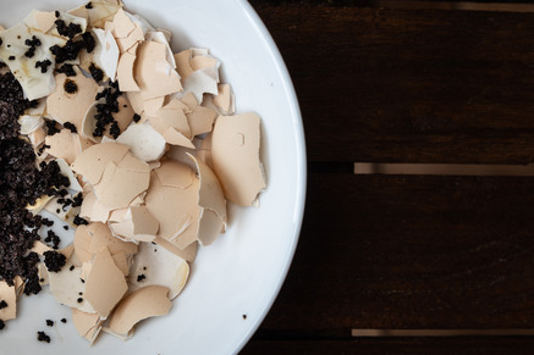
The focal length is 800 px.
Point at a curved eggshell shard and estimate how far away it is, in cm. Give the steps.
Position in the image: (238, 156)
Opposite edges: (235, 115), (242, 205)
Size in pixels = sqrt((242 - 235)^2 + (205 - 115)^2) = 90 px
Actual size ≈ 2.9 cm
Distance from the camera = focal length * actual size / size in pixels = 800 * 2.9 / 90 = 25.8 cm
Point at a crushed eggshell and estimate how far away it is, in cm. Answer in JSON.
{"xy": [126, 157], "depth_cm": 25.3}
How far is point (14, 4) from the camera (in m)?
0.270
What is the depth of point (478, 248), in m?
0.291
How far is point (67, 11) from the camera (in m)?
0.269
